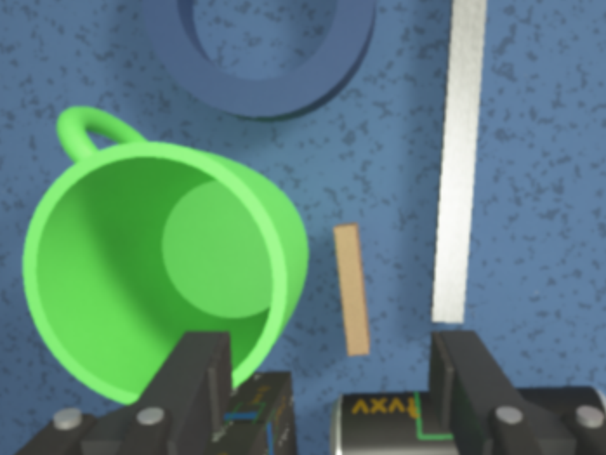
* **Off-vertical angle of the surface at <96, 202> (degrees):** 1
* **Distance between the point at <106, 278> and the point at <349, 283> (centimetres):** 11
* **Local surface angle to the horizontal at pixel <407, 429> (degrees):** 39
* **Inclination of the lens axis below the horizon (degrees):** 81
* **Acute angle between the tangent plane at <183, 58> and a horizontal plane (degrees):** 0
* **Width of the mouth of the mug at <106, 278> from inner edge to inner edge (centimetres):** 9
